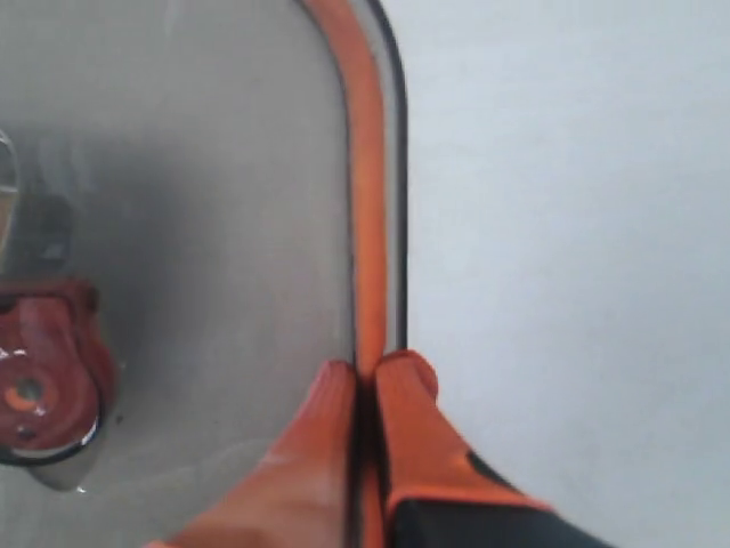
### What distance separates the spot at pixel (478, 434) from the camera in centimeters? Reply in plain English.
The camera sees the spot at pixel (478, 434) at a depth of 27.2 centimetres.

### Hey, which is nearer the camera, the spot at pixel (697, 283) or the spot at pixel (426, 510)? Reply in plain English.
Looking at the spot at pixel (697, 283) and the spot at pixel (426, 510), what sits nearer the lens is the spot at pixel (426, 510).

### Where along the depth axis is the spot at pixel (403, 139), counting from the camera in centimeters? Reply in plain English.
The camera sees the spot at pixel (403, 139) at a depth of 31.5 centimetres.

